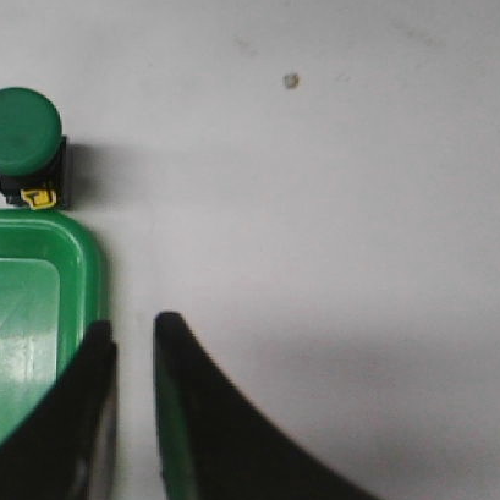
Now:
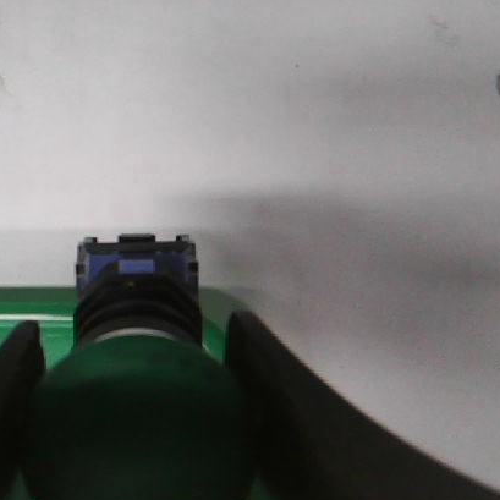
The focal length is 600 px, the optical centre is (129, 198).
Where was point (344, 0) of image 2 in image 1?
[181, 26]
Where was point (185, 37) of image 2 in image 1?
[72, 43]
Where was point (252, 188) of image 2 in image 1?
[116, 145]
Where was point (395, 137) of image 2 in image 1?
[217, 113]
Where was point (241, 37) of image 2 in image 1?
[111, 45]
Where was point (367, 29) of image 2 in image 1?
[196, 44]
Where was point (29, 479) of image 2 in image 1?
on the gripper
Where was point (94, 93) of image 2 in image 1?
[4, 76]
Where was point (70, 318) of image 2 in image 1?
out of view
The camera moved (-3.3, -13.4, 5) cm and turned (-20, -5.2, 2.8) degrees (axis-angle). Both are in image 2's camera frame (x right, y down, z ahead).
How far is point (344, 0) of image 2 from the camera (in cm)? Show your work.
Match in image 1: (181, 26)
Lens distortion: small
Corrected for the turn = (181, 26) rotated by (20, 5.2, -2.8) degrees = (236, -247)
Parallax in y = -247 - 0 = -247 px
Pixels from centre = -247 - 198 = -445 px
Depth = (focal length × move down - pixels from centre × move ahead) / parallax = (600 × (-13.4) - (-445) × 5) / (-247) = (-8040 - (-2225)) / (-247) = -5815 / (-247) = 23.5 cm
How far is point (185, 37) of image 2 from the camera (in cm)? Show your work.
Match in image 1: (72, 43)
Lens distortion: small
Corrected for the turn = (72, 43) rotated by (20, 5.2, -2.8) degrees = (108, -210)
Parallax in y = -210 - 37 = -247 px
Pixels from centre = -210 - 198 = -408 px
Depth = (focal length × move down - pixels from centre × move ahead) / parallax = (600 × (-13.4) - (-408) × 5) / (-247) = (-8040 - (-2040)) / (-247) = -6000 / (-247) = 24.3 cm
